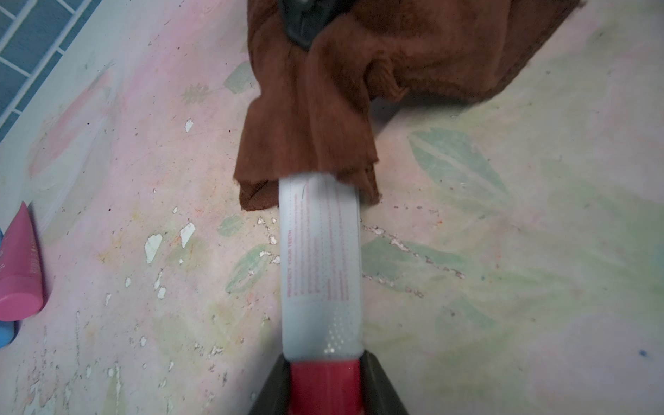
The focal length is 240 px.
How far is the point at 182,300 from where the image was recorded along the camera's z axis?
14.6cm

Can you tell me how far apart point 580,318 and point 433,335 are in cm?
4.9

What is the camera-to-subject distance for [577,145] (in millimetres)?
101

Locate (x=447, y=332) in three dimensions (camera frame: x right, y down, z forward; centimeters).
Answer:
(4.7, 4.8, 9.5)

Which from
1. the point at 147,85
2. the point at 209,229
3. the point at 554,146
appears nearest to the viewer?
the point at 554,146

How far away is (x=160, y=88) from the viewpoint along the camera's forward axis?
23.1 cm

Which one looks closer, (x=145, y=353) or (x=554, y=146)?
(x=554, y=146)

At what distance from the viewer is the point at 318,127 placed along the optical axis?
88 millimetres

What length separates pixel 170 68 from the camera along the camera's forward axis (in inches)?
9.23

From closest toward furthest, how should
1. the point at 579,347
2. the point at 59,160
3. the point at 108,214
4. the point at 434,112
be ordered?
the point at 579,347 < the point at 434,112 < the point at 108,214 < the point at 59,160

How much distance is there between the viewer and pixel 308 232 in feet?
0.324

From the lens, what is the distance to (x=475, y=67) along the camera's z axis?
0.102 m

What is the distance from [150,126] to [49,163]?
179mm

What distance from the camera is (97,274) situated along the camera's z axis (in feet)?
0.598

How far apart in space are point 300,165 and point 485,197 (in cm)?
8.2

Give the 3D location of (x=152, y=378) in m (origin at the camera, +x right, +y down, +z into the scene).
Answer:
(-0.110, 0.097, 0.136)

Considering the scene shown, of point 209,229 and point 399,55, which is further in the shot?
point 209,229

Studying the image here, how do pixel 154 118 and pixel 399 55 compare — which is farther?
pixel 154 118

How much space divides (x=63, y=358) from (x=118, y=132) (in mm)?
191

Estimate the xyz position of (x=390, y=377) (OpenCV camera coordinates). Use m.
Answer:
(0.024, 0.067, 0.096)

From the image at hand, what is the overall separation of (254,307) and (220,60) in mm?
196

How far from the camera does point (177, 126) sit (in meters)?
0.202

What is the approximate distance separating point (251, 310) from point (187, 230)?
0.252 ft
